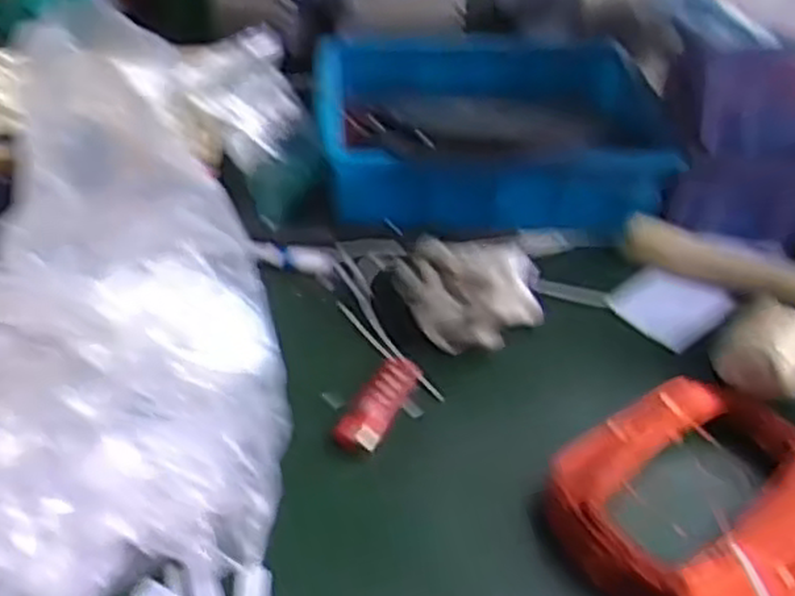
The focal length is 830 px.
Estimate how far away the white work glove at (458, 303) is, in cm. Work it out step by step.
Edges: (392, 278), (535, 278)
True span ≈ 10.7 cm
Span in pixels = 535 − 392 = 143 px
Distance = focal length × true span ÷ span in pixels = 830 × 10.7 ÷ 143 = 62.1 cm
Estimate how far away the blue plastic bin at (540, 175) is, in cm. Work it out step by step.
Edges: (318, 135), (674, 140)
True span ≈ 32.4 cm
Span in pixels = √((674 − 318)² + (140 − 135)²) = 356 px
Distance = focal length × true span ÷ span in pixels = 830 × 32.4 ÷ 356 = 75.5 cm
